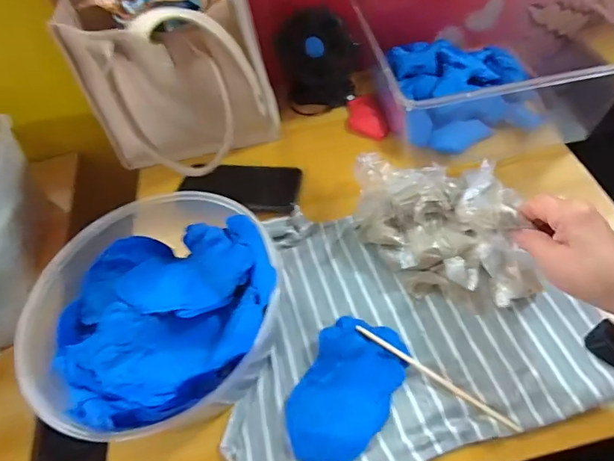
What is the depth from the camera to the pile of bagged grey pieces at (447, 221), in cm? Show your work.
Edge pixels: (354, 223), (527, 223)
Real span across the view ~ 19.4 cm
Span in the image = 527 - 354 = 173 px
Focal length ~ 420 px
Depth = focal length * real span / span in the image = 420 * 19.4 / 173 = 47.1 cm
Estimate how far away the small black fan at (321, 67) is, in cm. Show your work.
Edge pixels: (310, 6), (310, 115)
Real span across the view ~ 16.3 cm
Span in the image = 115 - 6 = 109 px
Depth = focal length * real span / span in the image = 420 * 16.3 / 109 = 62.8 cm
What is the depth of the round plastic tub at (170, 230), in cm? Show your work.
Edge pixels: (15, 328), (276, 326)
Real span across the view ~ 25.6 cm
Span in the image = sqrt((276 - 15)**2 + (328 - 326)**2) = 261 px
Depth = focal length * real span / span in the image = 420 * 25.6 / 261 = 41.2 cm
